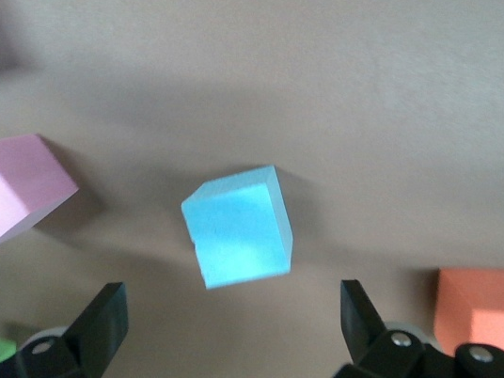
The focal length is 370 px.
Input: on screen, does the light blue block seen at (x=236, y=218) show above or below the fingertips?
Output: The light blue block seen at (x=236, y=218) appears above the fingertips in the picture.
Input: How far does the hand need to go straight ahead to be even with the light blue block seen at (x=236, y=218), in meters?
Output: Only counting the approach direction, the light blue block seen at (x=236, y=218) is forward of the fingertip plane by 0.07 m.
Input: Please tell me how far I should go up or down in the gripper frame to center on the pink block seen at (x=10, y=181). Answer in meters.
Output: The up/down offset of the pink block seen at (x=10, y=181) from the tool axis, in the end effector's frame, is 0.03 m up.
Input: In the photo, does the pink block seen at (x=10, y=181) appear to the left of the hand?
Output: yes
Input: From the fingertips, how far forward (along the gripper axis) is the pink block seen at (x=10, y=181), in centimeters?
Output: The forward distance from the fingertips along the approach axis to the pink block seen at (x=10, y=181) is 10 cm.
